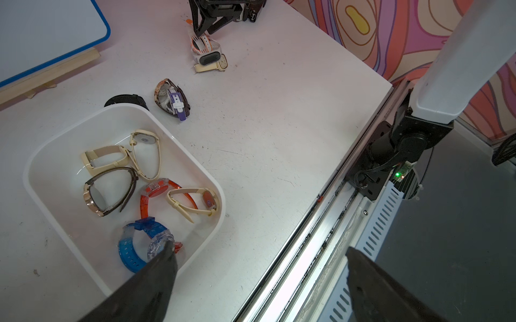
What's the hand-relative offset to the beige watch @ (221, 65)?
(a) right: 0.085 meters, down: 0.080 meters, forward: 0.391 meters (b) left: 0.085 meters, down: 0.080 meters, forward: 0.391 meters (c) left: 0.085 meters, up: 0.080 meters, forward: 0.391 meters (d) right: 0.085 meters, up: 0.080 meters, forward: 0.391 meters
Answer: c
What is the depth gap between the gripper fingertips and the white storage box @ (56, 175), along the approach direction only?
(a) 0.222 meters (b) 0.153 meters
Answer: b
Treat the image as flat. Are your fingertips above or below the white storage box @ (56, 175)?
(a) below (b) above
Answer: a
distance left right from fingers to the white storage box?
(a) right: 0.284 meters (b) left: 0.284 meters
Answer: b
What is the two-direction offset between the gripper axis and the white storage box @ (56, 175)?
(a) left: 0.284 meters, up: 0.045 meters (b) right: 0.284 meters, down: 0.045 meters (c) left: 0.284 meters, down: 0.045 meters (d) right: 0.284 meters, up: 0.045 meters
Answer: c
